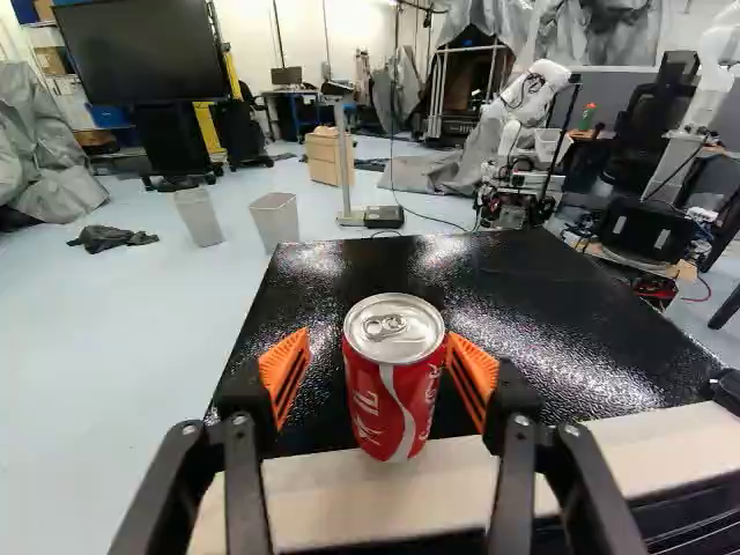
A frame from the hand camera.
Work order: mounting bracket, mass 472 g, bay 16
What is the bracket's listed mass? 472 g
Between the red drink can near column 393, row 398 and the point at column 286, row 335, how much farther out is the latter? 0.158 meters
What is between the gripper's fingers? A red soda can
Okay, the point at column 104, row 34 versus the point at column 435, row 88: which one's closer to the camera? the point at column 104, row 34
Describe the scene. A gripper with orange fingertips is positioned around a red soda can at the edge of a shiny black table. Behind it is a cluttered lab or workshop with a pale blue floor, a large screen on a stand, two bins and white robot arms. Grey sheeting covers some of the equipment.
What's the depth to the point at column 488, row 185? 2.138 meters
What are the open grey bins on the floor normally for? Holding rubbish
